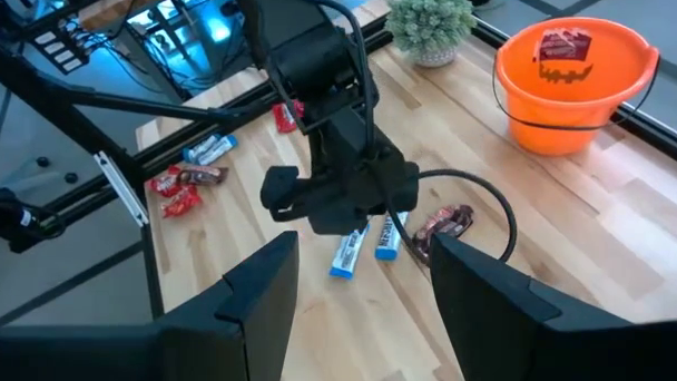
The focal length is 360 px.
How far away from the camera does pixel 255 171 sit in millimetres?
670

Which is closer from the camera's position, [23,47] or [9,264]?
[23,47]

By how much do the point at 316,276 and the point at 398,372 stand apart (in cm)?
16.6

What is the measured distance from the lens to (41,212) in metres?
0.741

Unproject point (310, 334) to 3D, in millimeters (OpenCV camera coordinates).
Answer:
(-37, 190, 475)

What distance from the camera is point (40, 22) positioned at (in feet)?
4.707

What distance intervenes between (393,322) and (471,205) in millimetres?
197

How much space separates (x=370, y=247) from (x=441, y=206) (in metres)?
0.120

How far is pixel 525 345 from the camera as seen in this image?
2.53 inches

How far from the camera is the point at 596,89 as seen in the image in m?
0.502

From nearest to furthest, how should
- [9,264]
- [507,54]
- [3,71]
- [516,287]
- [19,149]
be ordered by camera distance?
[516,287], [507,54], [3,71], [9,264], [19,149]

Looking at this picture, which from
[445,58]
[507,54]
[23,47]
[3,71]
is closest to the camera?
[507,54]

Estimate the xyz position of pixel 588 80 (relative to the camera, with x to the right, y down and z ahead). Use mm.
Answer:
(355, -156, 508)

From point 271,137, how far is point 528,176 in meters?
0.456

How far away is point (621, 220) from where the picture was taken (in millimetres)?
446

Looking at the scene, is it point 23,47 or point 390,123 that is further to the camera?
point 23,47

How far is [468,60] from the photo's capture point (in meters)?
0.679

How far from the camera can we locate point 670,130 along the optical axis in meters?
0.474

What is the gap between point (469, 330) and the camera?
0.273 ft

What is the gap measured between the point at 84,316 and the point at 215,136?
1.510 metres

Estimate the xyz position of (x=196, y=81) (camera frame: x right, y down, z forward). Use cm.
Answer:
(-80.4, -61.5, 204.1)

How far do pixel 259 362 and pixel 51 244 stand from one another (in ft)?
8.365

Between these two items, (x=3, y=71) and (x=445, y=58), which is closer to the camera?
(x=3, y=71)
